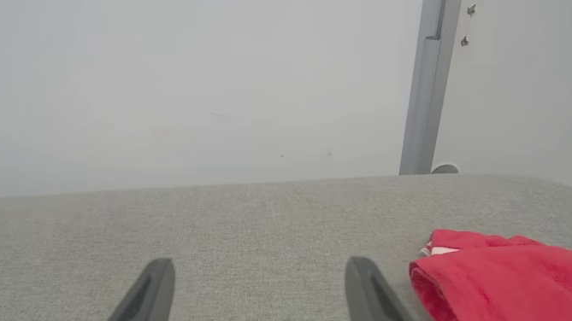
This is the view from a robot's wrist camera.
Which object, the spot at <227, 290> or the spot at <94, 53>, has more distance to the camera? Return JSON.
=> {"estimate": "spot at <94, 53>"}
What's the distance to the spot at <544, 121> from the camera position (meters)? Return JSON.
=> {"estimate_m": 0.69}
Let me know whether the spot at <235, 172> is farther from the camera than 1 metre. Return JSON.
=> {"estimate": false}
